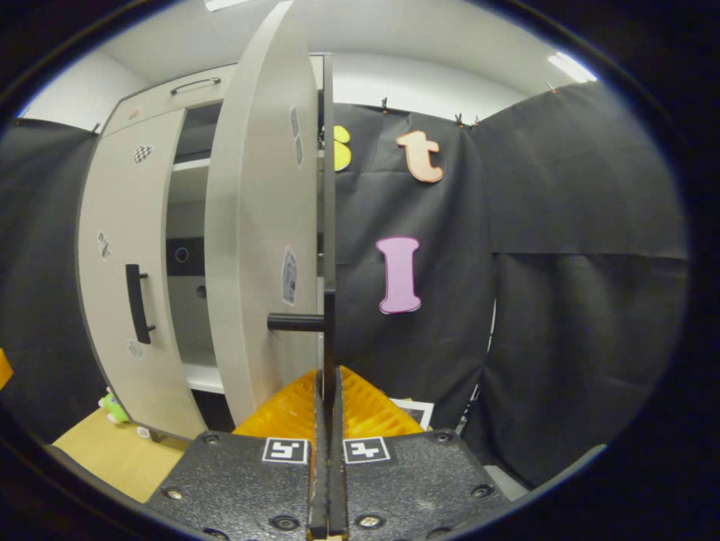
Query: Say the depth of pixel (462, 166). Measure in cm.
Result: 87.4 centimetres
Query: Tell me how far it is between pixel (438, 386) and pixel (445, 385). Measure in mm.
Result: 29 millimetres
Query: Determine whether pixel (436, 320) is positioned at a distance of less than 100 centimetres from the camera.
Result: yes
